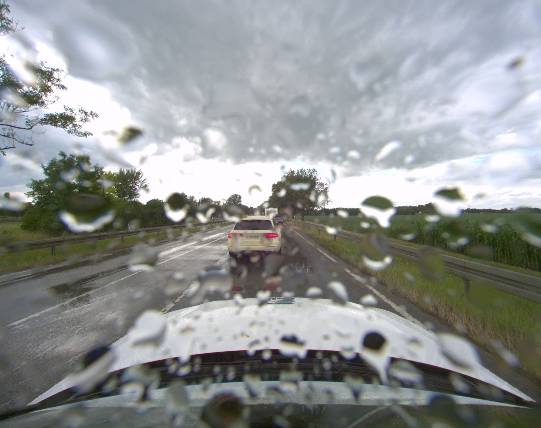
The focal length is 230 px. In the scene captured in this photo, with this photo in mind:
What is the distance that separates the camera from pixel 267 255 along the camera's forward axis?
7016 millimetres

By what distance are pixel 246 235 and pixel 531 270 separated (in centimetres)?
1066

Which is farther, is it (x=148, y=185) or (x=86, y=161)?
(x=148, y=185)

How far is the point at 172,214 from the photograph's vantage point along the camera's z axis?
44171mm

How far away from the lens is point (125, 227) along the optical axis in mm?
34013

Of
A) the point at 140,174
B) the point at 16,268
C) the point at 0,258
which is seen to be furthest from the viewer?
the point at 140,174

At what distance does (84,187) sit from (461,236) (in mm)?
34436

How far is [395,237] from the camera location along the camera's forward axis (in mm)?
19897

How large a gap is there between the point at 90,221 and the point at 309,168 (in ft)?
123

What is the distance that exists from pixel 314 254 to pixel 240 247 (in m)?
2.91

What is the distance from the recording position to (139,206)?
37.9 m

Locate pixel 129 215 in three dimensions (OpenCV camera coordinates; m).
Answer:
(-21.55, 0.21, 34.77)

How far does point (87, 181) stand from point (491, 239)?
1452 inches

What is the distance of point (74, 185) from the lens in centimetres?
2520

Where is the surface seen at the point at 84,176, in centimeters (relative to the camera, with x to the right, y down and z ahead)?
(-2161, -429, 2651)

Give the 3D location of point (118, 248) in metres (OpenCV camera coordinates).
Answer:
(-7.38, 1.64, 11.10)

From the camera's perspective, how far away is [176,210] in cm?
4510

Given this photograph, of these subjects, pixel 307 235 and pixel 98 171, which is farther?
pixel 98 171

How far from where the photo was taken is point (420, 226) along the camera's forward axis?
16499mm

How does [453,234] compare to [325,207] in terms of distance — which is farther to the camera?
[325,207]

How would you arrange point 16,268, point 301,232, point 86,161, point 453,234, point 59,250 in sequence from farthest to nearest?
point 86,161, point 301,232, point 453,234, point 59,250, point 16,268

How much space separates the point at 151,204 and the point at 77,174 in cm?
1481

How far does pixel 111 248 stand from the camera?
10.8 meters
